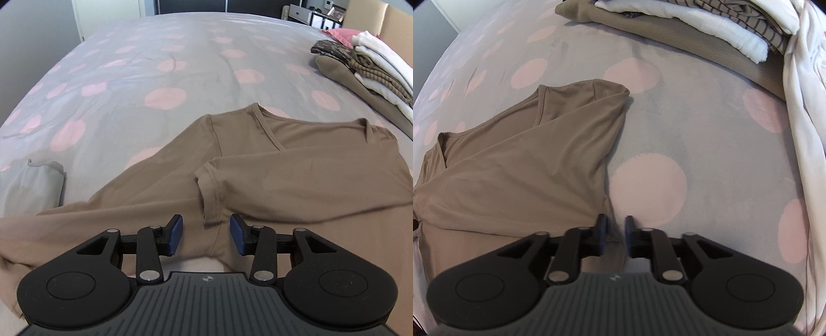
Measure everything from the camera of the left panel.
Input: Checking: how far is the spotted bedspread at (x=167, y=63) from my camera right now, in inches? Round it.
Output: 16 inches
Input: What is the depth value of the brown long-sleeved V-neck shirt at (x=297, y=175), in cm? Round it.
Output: 22 centimetres
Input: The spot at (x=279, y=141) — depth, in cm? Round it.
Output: 26 centimetres
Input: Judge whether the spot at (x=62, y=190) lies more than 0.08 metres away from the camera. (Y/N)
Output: Y
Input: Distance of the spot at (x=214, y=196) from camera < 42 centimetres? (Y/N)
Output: Y
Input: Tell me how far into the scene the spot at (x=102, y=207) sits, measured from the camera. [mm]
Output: 188 millimetres
